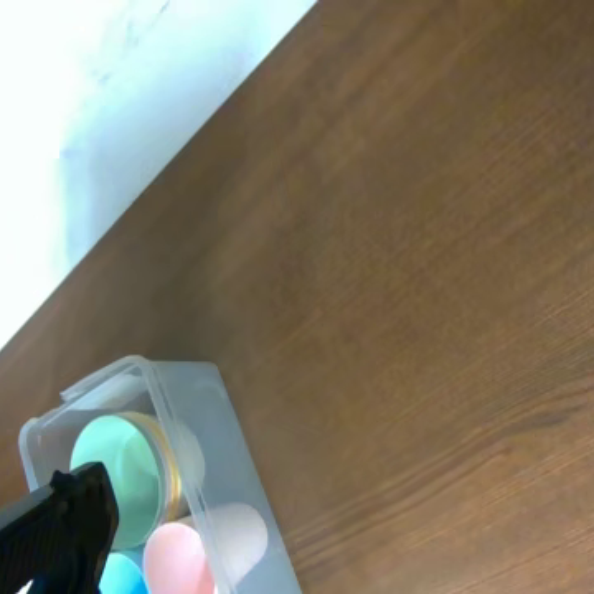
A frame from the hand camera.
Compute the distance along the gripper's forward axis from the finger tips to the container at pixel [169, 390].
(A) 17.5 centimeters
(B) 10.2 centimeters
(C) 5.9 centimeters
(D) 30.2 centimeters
D
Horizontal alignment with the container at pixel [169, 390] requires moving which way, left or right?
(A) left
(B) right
A
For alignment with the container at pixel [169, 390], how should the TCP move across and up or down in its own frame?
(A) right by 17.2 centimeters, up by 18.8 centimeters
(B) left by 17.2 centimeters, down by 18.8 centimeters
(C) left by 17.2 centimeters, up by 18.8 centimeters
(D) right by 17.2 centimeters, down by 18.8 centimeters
B
